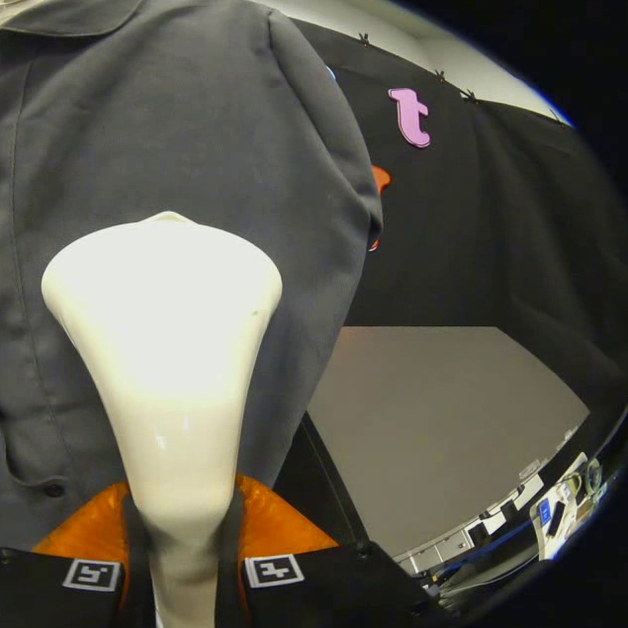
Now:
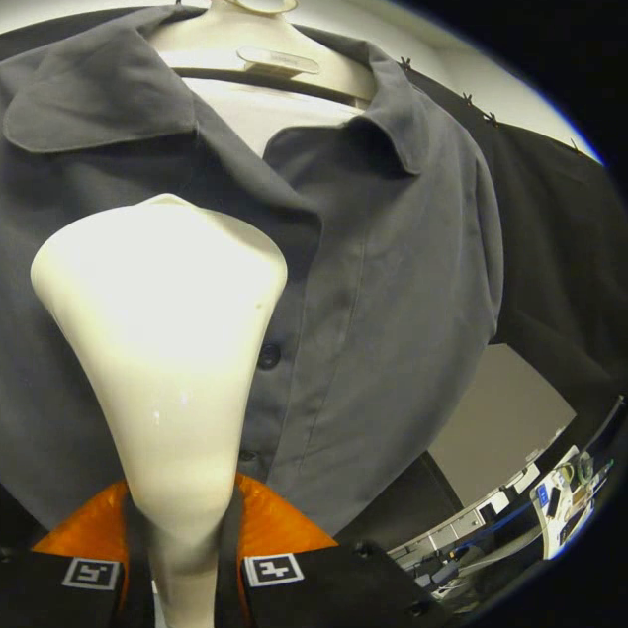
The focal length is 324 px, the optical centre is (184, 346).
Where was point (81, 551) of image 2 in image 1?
on the gripper
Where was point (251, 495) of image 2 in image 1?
on the gripper
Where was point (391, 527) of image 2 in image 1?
hidden
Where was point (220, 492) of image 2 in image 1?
on the gripper
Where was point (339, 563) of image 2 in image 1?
on the gripper
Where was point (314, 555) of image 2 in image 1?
on the gripper
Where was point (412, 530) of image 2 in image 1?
hidden
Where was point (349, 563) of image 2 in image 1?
on the gripper
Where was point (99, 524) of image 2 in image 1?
on the gripper
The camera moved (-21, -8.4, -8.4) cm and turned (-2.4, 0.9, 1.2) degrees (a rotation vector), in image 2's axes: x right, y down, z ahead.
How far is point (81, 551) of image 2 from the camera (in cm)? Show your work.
Same point in image 1: it moves with the camera, so can't triangulate
Depth ≈ 7.4 cm
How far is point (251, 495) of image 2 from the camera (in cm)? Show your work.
Same point in image 1: it moves with the camera, so can't triangulate
Depth ≈ 11.4 cm
